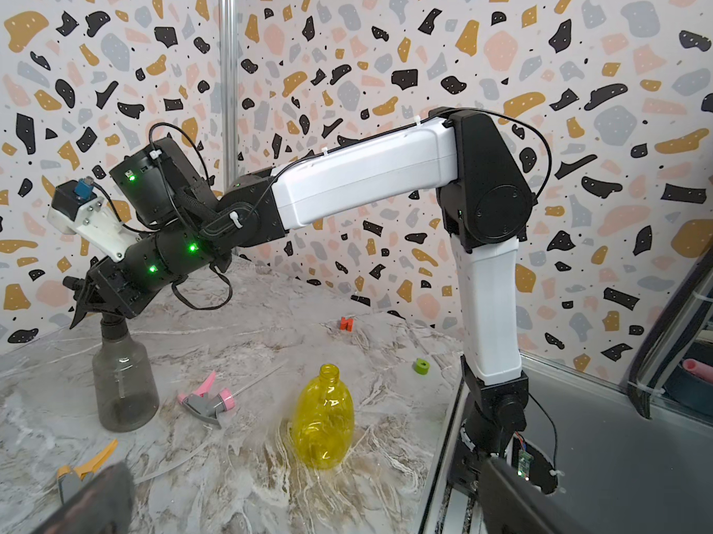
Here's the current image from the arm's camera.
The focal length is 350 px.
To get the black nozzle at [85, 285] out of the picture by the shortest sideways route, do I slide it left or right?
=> left
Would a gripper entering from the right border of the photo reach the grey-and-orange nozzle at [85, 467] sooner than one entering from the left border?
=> no
